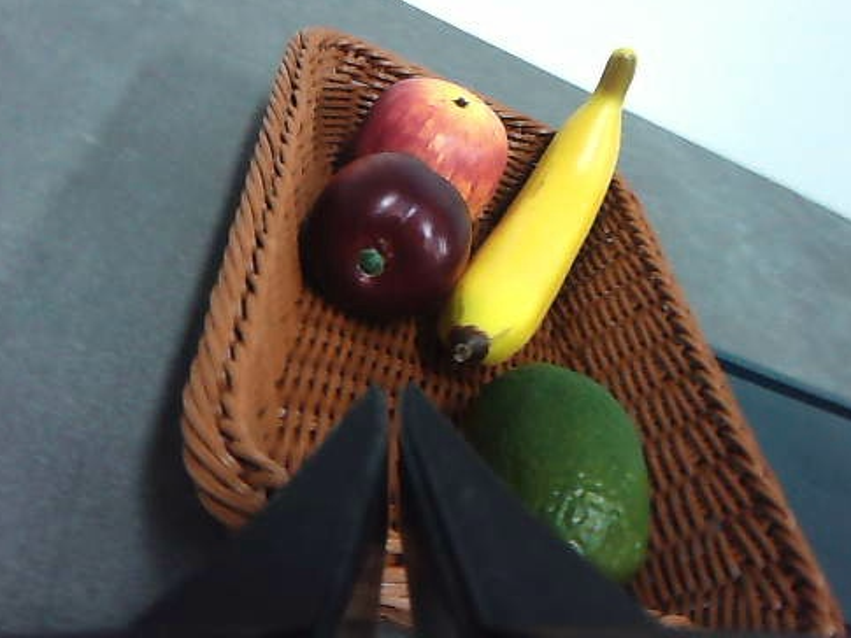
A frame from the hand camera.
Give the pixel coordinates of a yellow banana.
(543, 226)
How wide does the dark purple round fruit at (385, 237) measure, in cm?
6.2 centimeters
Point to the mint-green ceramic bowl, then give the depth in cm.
Not in view
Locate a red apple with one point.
(437, 135)
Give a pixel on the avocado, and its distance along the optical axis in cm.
(572, 463), 23.4 centimeters
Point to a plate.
Not in this picture
